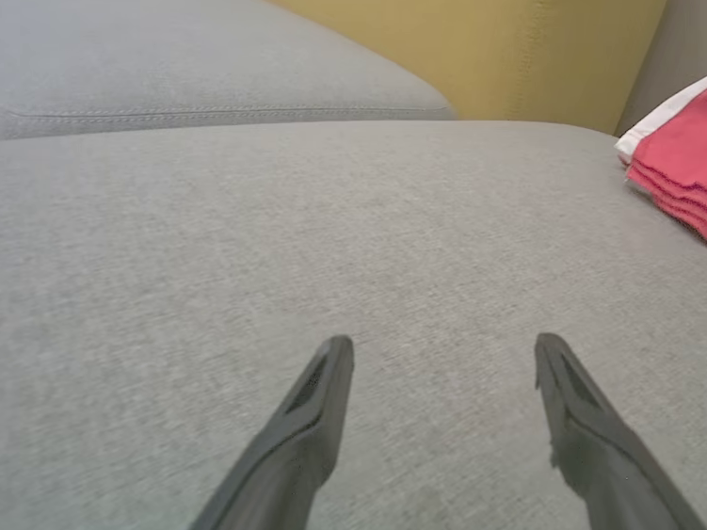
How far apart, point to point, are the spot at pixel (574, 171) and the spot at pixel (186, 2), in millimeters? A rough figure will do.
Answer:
727 mm
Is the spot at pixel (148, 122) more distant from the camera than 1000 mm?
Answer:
No
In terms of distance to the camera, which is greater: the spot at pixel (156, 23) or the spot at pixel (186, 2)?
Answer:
The spot at pixel (186, 2)
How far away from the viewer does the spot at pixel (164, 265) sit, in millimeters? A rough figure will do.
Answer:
183 mm
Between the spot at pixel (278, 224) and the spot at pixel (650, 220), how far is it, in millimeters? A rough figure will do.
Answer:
240 mm
